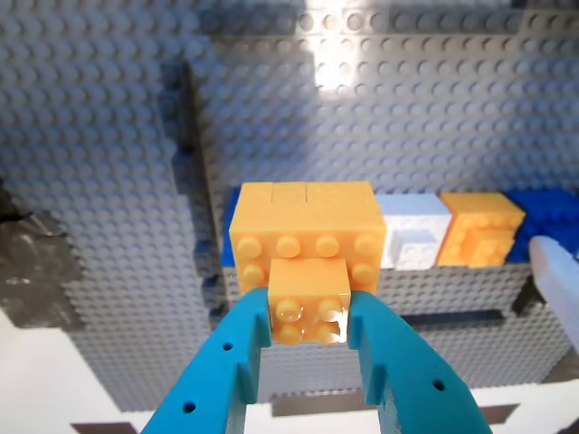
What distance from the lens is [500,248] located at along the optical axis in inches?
5.69

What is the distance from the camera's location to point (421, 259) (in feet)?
0.450
